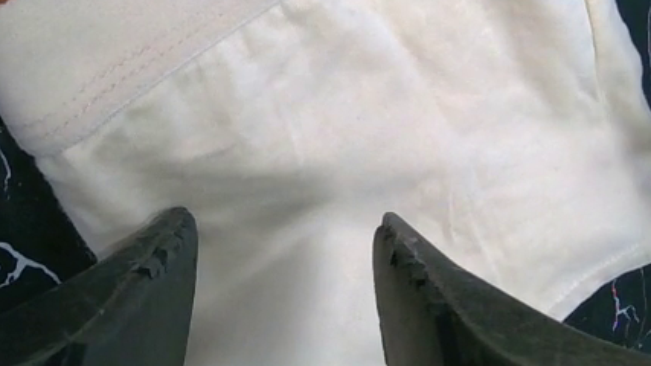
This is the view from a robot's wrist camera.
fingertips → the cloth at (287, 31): 1.7 in
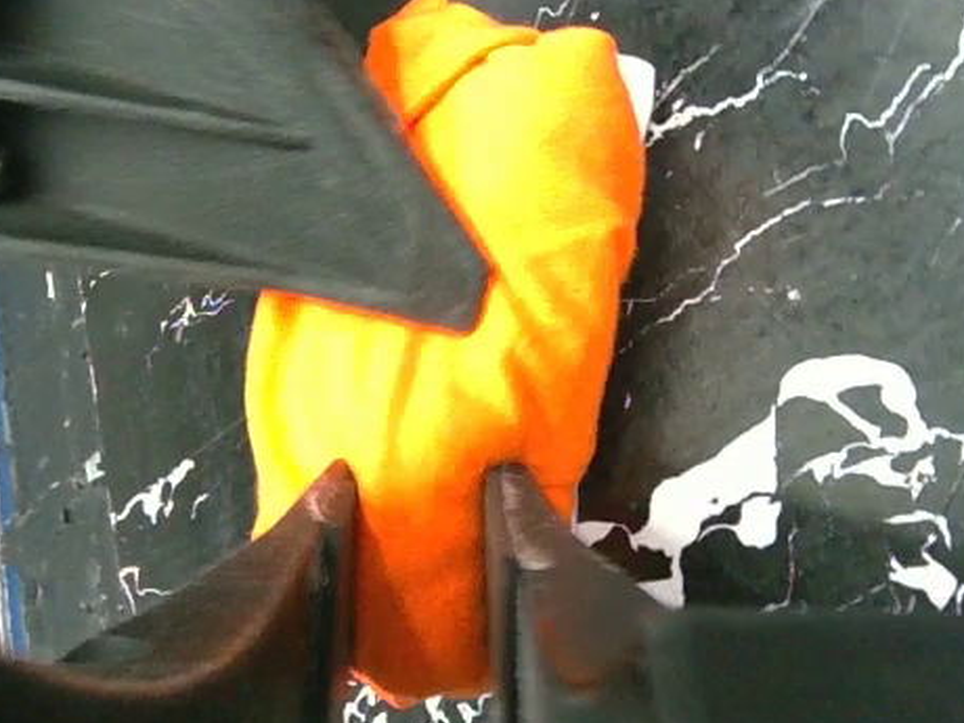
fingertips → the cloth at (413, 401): 0.8 in
